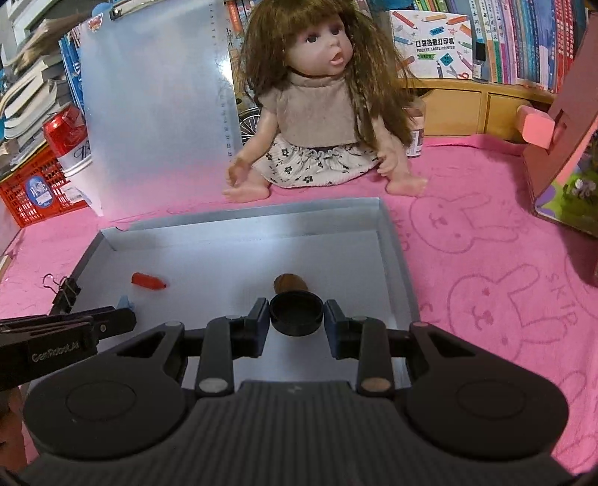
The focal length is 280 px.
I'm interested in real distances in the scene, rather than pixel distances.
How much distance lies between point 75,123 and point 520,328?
53.3 centimetres

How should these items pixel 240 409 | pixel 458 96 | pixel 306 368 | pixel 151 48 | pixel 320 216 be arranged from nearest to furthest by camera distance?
1. pixel 240 409
2. pixel 306 368
3. pixel 320 216
4. pixel 151 48
5. pixel 458 96

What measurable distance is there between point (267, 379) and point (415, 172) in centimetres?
26.8

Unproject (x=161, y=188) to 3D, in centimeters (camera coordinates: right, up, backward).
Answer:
(-17.6, 6.5, -33.0)

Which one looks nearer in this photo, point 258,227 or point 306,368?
point 306,368

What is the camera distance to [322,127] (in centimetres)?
28.0

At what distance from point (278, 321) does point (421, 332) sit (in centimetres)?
8.1

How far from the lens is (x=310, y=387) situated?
5.6 cm

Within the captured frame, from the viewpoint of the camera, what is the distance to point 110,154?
1.017ft

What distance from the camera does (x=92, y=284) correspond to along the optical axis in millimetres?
239

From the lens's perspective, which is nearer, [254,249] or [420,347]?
[420,347]

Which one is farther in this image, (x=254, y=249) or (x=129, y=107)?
(x=129, y=107)

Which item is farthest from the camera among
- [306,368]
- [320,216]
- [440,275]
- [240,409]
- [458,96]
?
[458,96]

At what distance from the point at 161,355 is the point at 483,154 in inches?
16.01

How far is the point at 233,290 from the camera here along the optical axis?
21.4 cm

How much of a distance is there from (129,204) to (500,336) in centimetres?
43.2

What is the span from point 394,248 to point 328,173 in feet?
0.465

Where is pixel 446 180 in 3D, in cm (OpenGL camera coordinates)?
(17.1, 6.6, -27.9)

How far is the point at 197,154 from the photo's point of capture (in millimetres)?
316

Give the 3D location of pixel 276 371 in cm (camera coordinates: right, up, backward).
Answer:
(-1.3, -8.4, -16.3)

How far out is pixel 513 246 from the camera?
196mm

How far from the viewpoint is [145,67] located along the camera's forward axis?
27.5 centimetres

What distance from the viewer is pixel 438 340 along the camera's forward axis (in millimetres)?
76
